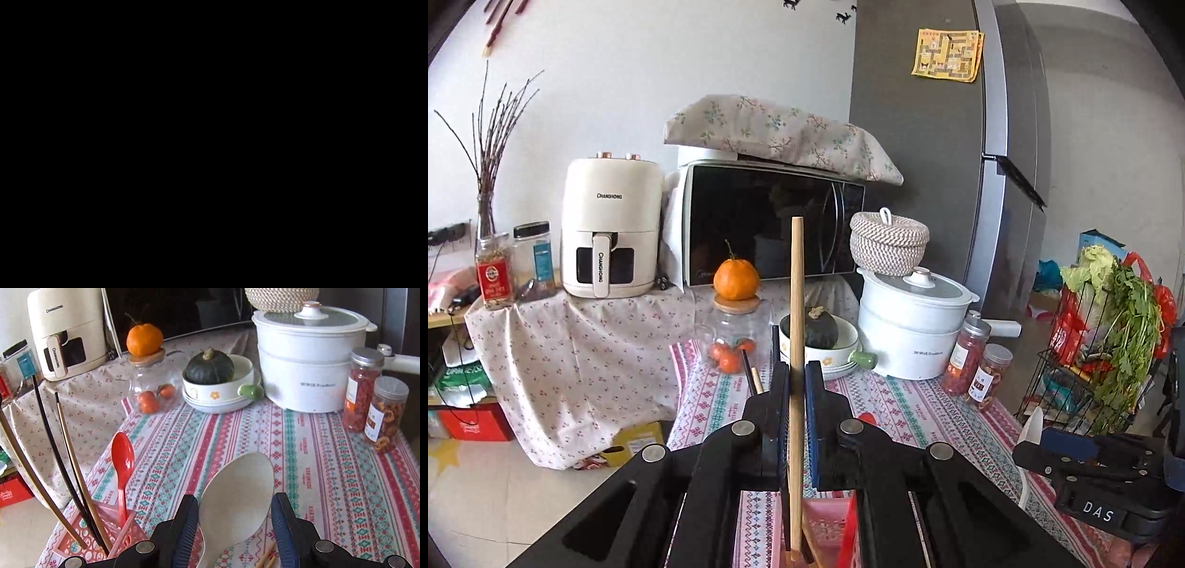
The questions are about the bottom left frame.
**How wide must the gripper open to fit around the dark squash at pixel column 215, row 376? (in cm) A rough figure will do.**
~10 centimeters.

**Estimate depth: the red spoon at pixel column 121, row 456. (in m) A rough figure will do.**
~0.21 meters.

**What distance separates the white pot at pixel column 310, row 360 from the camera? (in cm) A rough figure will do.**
~39 centimeters.

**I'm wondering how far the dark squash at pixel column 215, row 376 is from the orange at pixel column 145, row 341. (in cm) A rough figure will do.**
~17 centimeters.

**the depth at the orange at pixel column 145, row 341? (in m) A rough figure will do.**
~0.47 meters.

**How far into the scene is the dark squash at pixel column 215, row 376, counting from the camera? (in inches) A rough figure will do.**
~19 inches.

